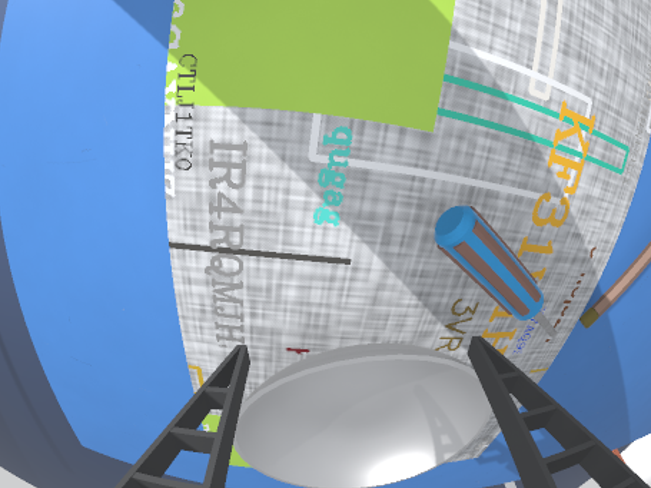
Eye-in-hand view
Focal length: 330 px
Of the bowl at <361, 417> and the screwdriver at <490, 264>, the one with the larger depth is the bowl.
The distance from the camera to pixel <32, 259> comes out to 14 cm.
The depth at the pencil at <631, 271> is 16 cm.
As far as I can tell, pixel <96, 206> is 13 cm from the camera.
